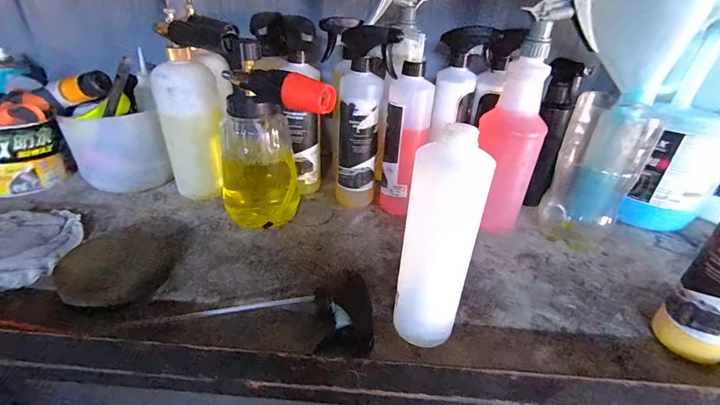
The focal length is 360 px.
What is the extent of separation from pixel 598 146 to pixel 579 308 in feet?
0.816

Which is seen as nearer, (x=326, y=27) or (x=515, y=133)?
(x=515, y=133)

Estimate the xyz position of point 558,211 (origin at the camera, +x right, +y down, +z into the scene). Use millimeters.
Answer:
(305, 14, 552)

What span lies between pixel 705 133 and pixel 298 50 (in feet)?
1.810

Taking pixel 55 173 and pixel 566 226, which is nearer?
pixel 566 226

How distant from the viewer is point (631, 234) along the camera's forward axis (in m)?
0.543

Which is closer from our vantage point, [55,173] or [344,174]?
[344,174]

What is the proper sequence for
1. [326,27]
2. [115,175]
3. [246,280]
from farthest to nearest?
[115,175], [326,27], [246,280]

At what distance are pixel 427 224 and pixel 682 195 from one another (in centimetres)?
44.6

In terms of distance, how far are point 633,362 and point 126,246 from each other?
0.556 meters

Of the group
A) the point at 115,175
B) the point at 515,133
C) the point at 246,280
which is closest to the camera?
the point at 246,280

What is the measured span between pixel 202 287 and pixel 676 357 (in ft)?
1.636

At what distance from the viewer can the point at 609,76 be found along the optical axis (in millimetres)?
497

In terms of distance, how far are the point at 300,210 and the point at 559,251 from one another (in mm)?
373

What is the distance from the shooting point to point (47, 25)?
65.2cm

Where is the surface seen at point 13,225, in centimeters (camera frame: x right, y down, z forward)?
(-46.2, 3.1, 47.9)

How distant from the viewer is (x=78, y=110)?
53.7 cm

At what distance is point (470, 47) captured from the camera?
0.528 metres

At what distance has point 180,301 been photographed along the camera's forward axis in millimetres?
381

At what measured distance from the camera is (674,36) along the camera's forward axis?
44.4cm

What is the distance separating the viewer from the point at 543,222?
0.537 metres

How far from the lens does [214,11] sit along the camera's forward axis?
2.026 feet

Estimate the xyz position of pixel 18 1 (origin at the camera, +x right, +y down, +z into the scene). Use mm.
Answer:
(-603, -354, 634)
